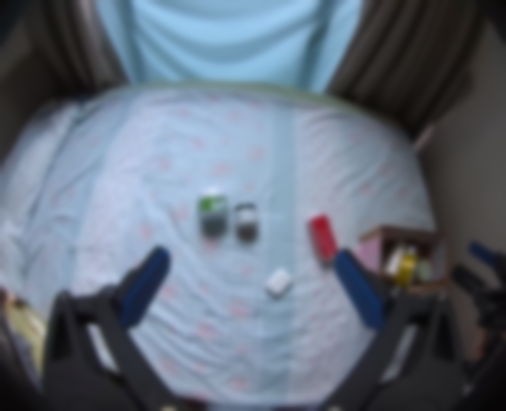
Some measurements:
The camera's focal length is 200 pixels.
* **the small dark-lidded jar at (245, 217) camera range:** 41.9 centimeters.
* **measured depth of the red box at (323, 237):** 42.6 centimeters.
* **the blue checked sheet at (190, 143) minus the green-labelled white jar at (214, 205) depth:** 13.6 centimeters.
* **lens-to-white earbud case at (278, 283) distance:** 39.7 centimeters.
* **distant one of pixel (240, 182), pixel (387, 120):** Pixel (387, 120).
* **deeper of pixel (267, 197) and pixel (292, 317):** Pixel (267, 197).
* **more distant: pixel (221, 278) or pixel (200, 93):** Pixel (200, 93).
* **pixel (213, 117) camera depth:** 59.2 centimeters.
